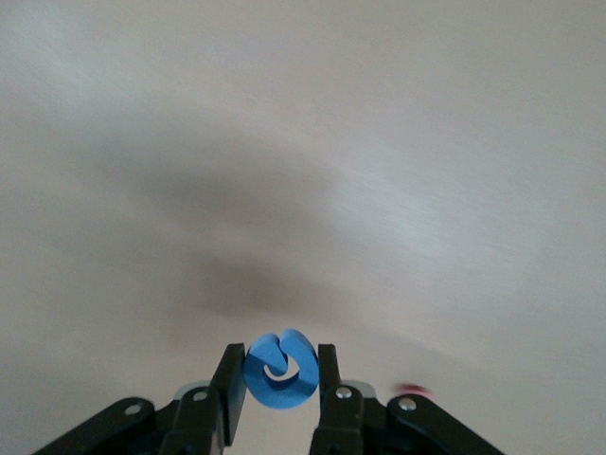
Measured from the camera, the point at x=366, y=391 is 18.0 centimeters away.
The camera's distance to the point at x=260, y=397 comes out to 14.5 centimeters.
The Euclidean distance from the point at x=366, y=391 to the point at x=260, y=397 measures 6.1 centimeters.
Relative to the camera, the point at x=166, y=369 sits at a depth of 23.4 centimeters.
Looking through the camera, the point at x=467, y=271 is about 22.5 centimeters away.
The z-distance from the camera to the point at x=255, y=207 is 22.2 centimeters.
A straight line from the point at x=255, y=207 to the point at x=166, y=369 would be 12.0 centimeters long.
